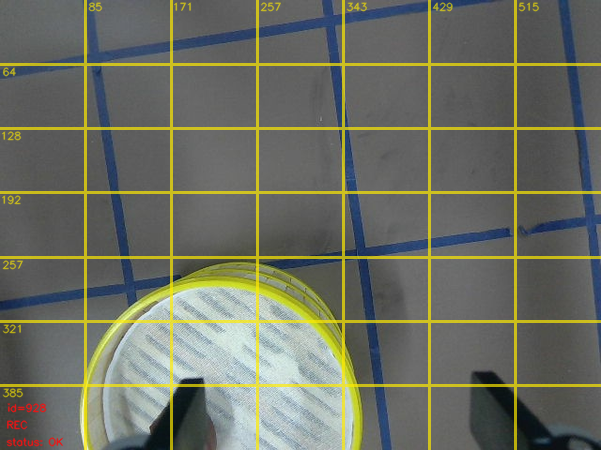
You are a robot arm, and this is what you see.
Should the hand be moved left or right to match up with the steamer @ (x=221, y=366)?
Left.
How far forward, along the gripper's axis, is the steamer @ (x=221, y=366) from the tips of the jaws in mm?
About 205 millimeters.
